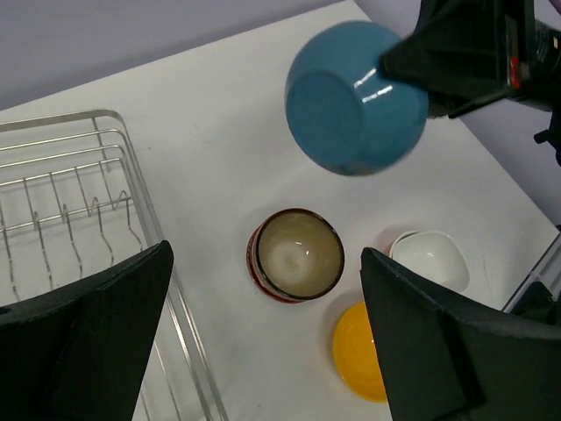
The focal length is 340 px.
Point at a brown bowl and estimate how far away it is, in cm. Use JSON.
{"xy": [294, 249], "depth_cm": 46.3}
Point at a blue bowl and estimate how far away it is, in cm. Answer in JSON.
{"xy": [355, 120], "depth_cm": 21.6}
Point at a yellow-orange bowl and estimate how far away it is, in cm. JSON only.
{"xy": [355, 357], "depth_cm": 47.0}
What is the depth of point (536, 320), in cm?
55.8
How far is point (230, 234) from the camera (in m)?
0.506
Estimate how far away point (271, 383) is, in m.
0.446
